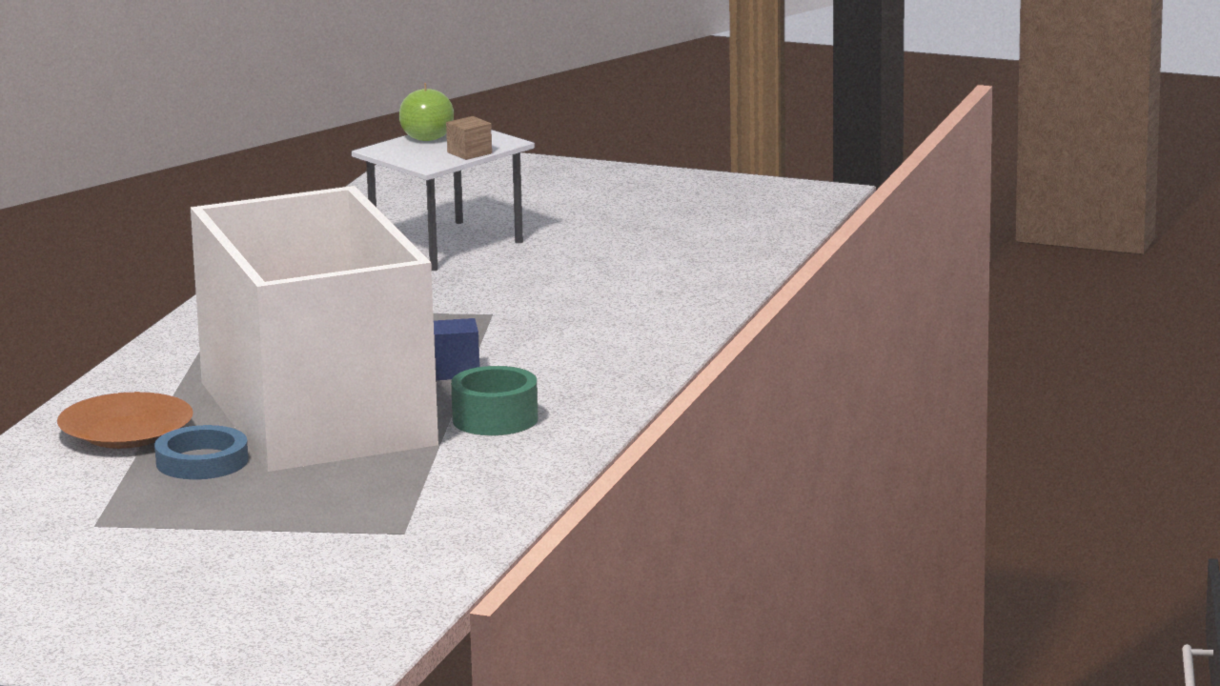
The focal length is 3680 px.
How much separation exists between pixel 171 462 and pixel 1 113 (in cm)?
372.1

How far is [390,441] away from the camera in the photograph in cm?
416.4

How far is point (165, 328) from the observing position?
14.987 ft

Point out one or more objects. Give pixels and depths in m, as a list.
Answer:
- plate (125, 418): 4.272 m

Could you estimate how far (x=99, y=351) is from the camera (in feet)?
22.77

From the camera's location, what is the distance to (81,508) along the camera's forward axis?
4037mm

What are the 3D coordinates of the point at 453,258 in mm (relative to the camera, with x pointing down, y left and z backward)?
(-110, 204, -4791)

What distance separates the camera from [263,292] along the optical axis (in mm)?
4051

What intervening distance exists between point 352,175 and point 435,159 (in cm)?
319.6

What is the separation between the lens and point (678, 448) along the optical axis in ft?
12.63

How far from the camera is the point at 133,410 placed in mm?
4286

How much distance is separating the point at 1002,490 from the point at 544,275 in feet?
5.61

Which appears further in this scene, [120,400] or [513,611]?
[120,400]

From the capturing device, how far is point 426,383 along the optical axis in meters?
4.16

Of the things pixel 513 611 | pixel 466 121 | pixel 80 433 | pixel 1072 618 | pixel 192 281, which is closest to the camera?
pixel 513 611

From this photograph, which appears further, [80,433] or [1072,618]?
[1072,618]

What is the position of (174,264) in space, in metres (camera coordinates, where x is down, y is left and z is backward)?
(-0.158, 0.874, -7.399)

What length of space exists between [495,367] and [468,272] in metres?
0.48
